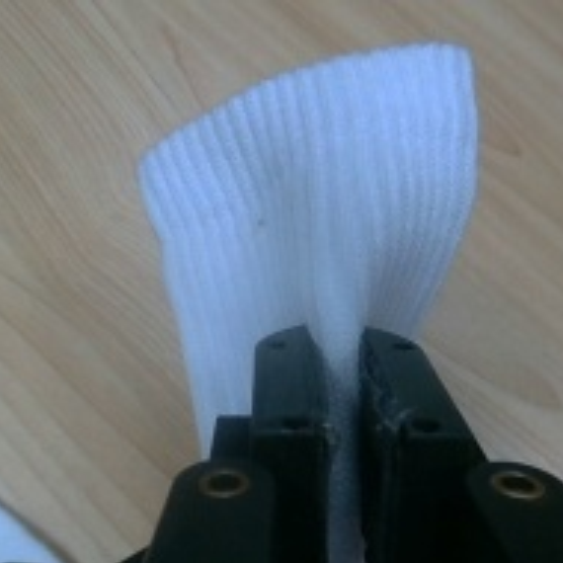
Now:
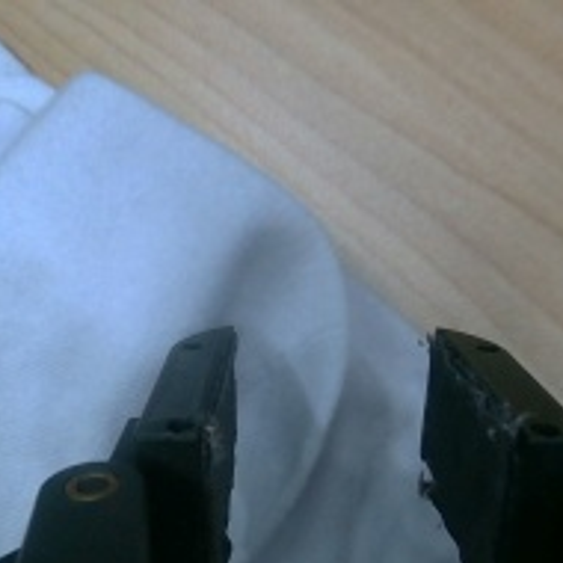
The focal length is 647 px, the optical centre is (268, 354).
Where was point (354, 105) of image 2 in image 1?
[114, 427]
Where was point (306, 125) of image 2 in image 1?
[74, 442]
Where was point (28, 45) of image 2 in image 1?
out of view
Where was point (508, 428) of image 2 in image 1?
on the gripper
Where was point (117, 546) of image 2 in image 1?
on the gripper
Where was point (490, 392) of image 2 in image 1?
on the gripper
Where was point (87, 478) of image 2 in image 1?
on the gripper
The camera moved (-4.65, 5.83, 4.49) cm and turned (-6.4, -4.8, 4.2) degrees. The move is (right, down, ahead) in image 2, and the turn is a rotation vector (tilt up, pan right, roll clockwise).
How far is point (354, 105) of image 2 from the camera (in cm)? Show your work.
In image 1: (114, 427)
Lens distortion: small
With the camera's turn undone = (114, 427) rotated by (6.4, 4.8, -4.2) degrees = (174, 363)
Parallax in y = 363 - 105 = 258 px
Pixels from centre = 363 - 354 = 9 px
Depth = (focal length · move down - pixels from centre · move ahead) / parallax = (647 · 5.83 - 9 · 4.49) / 258 = (3772.01 - 40.41) / 258 = 3731.6 / 258 = 14.5 cm
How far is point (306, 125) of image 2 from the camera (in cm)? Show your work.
In image 1: (74, 442)
Lens distortion: small
With the camera's turn undone = (74, 442) rotated by (6.4, 4.8, -4.2) degrees = (137, 380)
Parallax in y = 380 - 125 = 255 px
Pixels from centre = 380 - 354 = 26 px
Depth = (focal length · move down - pixels from centre · move ahead) / parallax = (647 · 5.83 - 26 · 4.49) / 255 = (3772.01 - 116.74) / 255 = 3655.27 / 255 = 14.3 cm
